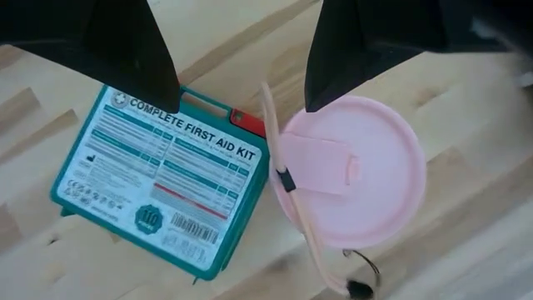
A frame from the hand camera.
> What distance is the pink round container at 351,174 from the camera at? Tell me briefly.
About 0.158 metres from the camera.
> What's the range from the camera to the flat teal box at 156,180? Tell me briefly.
0.200 metres or so.
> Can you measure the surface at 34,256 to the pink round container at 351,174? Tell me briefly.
Roughly 0.295 metres in a straight line.
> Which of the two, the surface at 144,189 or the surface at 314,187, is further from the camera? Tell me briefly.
That's the surface at 144,189.
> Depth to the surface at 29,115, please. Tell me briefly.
0.263 metres from the camera.
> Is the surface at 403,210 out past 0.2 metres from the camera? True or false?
False
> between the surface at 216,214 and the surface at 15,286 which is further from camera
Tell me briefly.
The surface at 15,286.
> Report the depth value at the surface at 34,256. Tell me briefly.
I'd estimate 0.249 metres.
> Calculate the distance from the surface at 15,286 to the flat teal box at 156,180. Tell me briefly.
My estimate is 0.188 metres.
